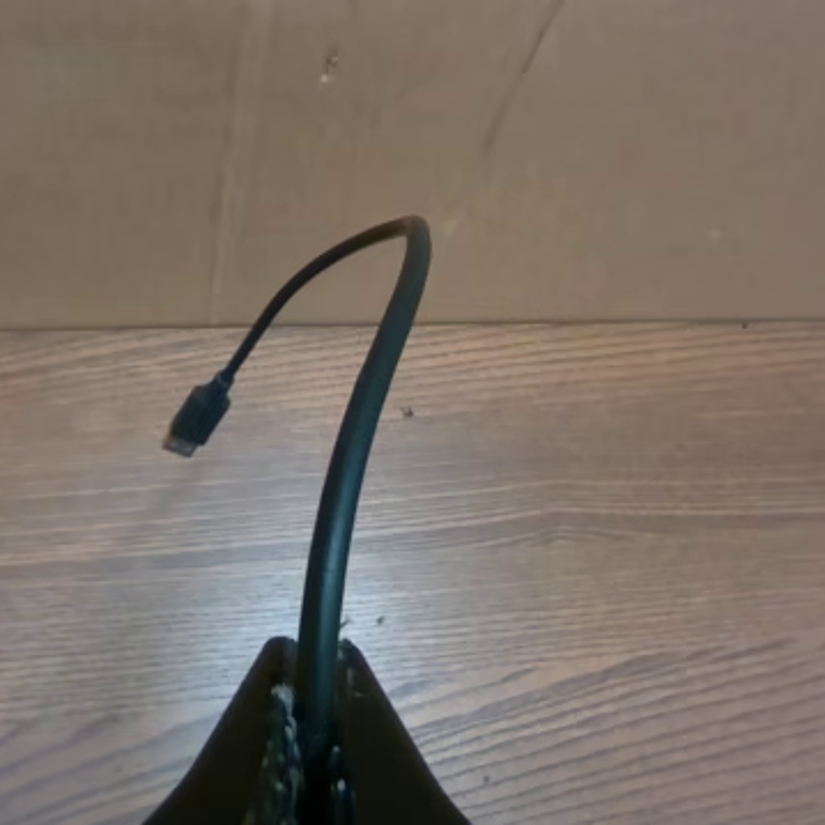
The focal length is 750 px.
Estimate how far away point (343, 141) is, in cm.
39.8
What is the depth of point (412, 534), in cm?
50.7
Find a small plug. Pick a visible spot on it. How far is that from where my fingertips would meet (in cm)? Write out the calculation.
Where the fingertips would meet: pixel (315, 679), depth ~ 9.5 cm
Small plug: pixel (194, 423), depth ~ 50.6 cm
Ahead = object depth - fingertip depth = 50.6 - 9.5 = 41.1 cm
Right of the fingertips ~ -8.6 cm
Down from the fingertips ~ -2.7 cm
Distance = sqrt(ahead**2 + right**2 + down**2) = sqrt(41.1**2 + (-8.6)**2 + (-2.7)**2) = 42.1 cm
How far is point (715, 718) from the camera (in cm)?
48.9
